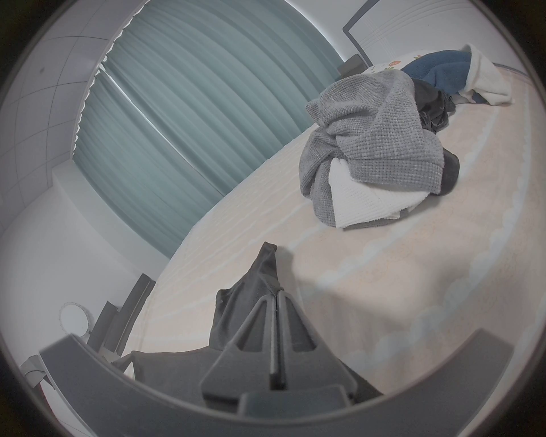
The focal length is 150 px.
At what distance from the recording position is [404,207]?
98 millimetres

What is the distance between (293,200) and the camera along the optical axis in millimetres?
299

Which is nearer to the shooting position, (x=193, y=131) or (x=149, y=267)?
(x=193, y=131)

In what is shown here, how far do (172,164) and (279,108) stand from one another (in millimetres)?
1177

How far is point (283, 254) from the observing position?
20.6 cm

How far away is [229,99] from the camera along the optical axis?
1007 millimetres

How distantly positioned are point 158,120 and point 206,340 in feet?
5.737

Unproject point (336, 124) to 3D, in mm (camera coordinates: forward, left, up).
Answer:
(150, -77, 113)

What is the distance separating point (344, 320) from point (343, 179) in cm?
13.8

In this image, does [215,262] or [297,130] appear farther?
[297,130]

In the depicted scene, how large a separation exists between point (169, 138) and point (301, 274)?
166.3 cm

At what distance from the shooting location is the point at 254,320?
0.067m

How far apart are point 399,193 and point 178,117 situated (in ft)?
5.372

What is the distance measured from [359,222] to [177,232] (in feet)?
7.070

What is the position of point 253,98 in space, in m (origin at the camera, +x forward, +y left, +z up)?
(1.013, 0.159, 1.003)

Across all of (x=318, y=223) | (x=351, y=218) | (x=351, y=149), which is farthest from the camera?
(x=318, y=223)

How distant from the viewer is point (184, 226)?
5.623ft

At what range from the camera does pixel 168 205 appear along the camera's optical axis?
1547mm

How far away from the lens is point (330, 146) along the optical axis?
0.629 feet

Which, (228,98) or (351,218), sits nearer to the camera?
(351,218)

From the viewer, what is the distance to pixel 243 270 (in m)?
0.245

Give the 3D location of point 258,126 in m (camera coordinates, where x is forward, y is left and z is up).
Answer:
(1.147, 0.123, 0.798)

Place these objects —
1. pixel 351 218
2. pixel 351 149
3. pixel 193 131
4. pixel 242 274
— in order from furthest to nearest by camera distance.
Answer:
pixel 193 131, pixel 242 274, pixel 351 218, pixel 351 149
